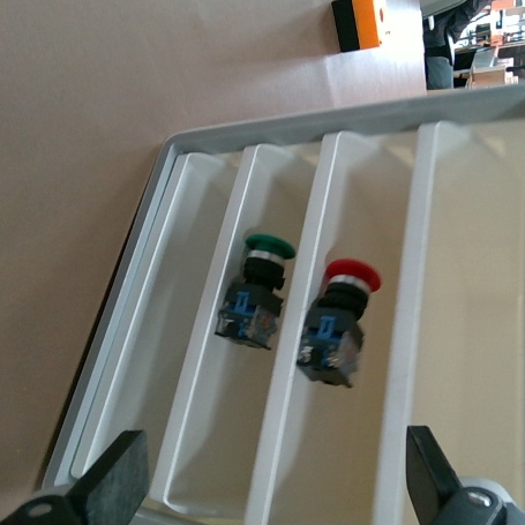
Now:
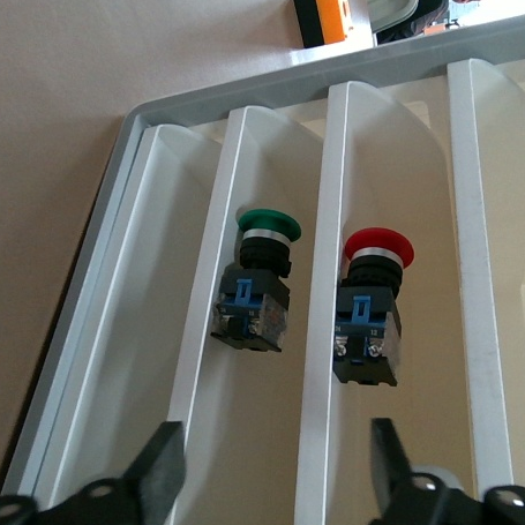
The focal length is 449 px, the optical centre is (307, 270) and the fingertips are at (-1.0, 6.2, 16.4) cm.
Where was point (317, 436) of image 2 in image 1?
[276, 423]
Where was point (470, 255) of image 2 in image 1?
[405, 296]
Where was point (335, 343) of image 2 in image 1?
[299, 353]
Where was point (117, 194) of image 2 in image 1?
[151, 213]
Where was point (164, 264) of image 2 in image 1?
[187, 268]
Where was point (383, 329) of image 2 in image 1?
[339, 345]
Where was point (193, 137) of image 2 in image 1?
[216, 163]
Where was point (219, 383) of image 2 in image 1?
[220, 369]
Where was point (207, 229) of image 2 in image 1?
[217, 248]
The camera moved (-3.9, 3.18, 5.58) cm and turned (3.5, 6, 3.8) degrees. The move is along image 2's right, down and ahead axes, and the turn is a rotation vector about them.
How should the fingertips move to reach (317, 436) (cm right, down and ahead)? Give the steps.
Same point in image 1: (276, 423)
Lens distortion: small
Without the rotation = (276, 423) rotated by (-3.5, -6, -3.8) degrees = (239, 460)
Disparity in x = 239 − 317 = -78 px
Pixels from centre = 239 − 307 = -68 px
Depth = (focal length × move right − pixels from centre × move ahead) / disparity = (449 × (-3.9) − (-68) × 5.58) / (-78) = (-1751.1 − (-379.44)) / (-78) = -1371.66 / (-78) = 17.6 cm
Right of the camera = (x − centre x) × depth / focal length = (317 − 307) × 17.6 / 449 = 0.4 cm
Down from the camera = (y − centre y) × depth / focal length = (436 − 270) × 17.6 / 449 = 6.5 cm
From the fingertips = (right, down, depth) − fingertips = (0.4, 6.5, 17.6) − (-1.0, 6.2, 16.4) = (1.4, 0.3, 1.2) cm
Would closing now pinch that exact spot? maybe
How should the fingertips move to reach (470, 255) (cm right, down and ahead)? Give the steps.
Same point in image 1: (405, 296)
Lens distortion: small
Without the rotation = (405, 296) rotated by (-3.5, -6, -3.8) degrees = (359, 318)
Disparity in x = 359 − 470 = -111 px
Pixels from centre = 359 − 307 = 52 px
Depth = (focal length × move right − pixels from centre × move ahead) / disparity = (449 × (-3.9) − 52 × 5.58) / (-111) = (-1751.1 − 290.16) / (-111) = -2041.26 / (-111) = 18.4 cm
Right of the camera = (x − centre x) × depth / focal length = (470 − 307) × 18.4 / 449 = 6.7 cm
Down from the camera = (y − centre y) × depth / focal length = (255 − 270) × 18.4 / 449 = -0.6 cm
From the fingertips = (right, down, depth) − fingertips = (6.7, -0.6, 18.4) − (-1.0, 6.2, 16.4) = (7.7, -6.8, 2.0) cm
Would closing now pinch that exact spot? no
